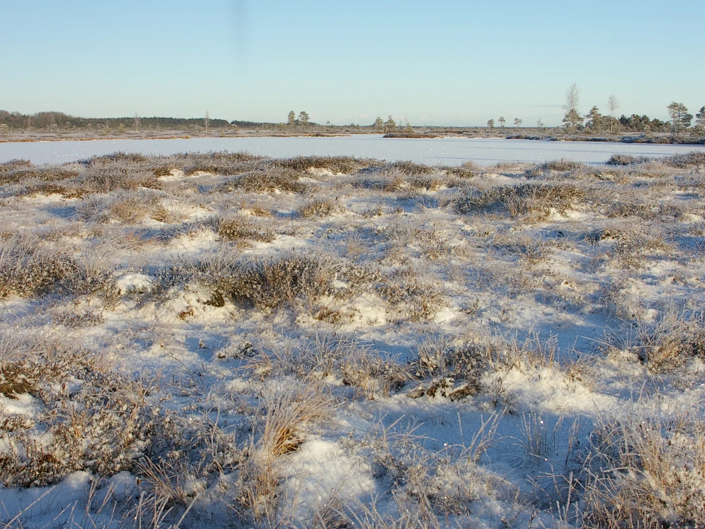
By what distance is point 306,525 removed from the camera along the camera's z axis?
8.52 ft

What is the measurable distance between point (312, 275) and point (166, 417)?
2.85m

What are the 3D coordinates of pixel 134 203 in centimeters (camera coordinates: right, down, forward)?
(-452, -127, 1054)

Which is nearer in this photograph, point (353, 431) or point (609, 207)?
point (353, 431)

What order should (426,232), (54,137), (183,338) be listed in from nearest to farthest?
(183,338)
(426,232)
(54,137)

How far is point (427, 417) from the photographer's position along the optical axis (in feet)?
12.5

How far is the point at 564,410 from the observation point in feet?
12.6

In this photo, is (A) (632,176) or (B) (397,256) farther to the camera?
(A) (632,176)

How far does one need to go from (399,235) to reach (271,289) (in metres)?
3.43

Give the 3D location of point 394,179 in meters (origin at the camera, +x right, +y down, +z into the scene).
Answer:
(1.22, -2.45, 14.69)

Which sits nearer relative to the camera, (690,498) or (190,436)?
(690,498)

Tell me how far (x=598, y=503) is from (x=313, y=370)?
2383mm

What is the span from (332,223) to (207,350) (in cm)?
571

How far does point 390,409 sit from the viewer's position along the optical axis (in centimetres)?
389

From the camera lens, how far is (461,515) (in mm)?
2697

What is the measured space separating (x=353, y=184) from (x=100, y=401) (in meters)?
12.3

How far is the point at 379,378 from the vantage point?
4.21 m

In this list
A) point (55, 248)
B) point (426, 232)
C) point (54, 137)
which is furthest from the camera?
point (54, 137)

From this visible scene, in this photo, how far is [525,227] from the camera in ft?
32.0

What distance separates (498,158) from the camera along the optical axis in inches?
1090

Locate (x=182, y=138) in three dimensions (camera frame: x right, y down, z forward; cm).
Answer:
(-1929, -1433, 5795)

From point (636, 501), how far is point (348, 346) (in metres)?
2.62

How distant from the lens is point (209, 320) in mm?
5558
